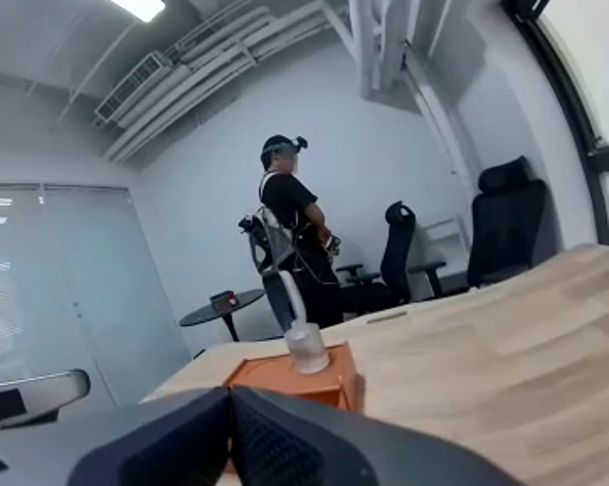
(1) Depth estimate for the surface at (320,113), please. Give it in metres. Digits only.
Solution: 2.28
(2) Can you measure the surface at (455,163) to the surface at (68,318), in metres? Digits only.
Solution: 3.18
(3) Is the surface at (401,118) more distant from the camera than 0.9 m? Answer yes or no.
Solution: Yes
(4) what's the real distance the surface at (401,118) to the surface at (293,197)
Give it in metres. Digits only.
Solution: 1.44
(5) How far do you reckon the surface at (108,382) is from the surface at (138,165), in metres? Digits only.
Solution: 2.54
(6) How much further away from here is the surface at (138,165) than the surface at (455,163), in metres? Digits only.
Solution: 0.94
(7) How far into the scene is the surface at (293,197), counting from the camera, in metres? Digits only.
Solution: 1.41
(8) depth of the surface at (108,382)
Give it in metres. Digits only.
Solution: 1.56
